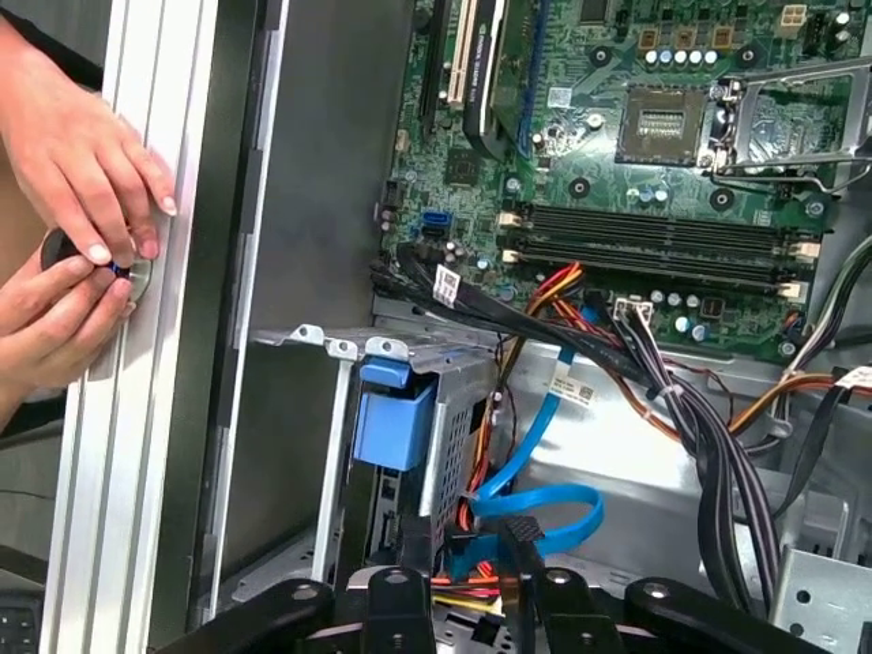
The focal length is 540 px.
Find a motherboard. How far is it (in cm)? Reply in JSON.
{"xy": [634, 139], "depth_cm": 30.0}
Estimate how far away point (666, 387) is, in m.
0.24
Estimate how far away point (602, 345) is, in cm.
25.6
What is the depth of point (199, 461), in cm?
21.1
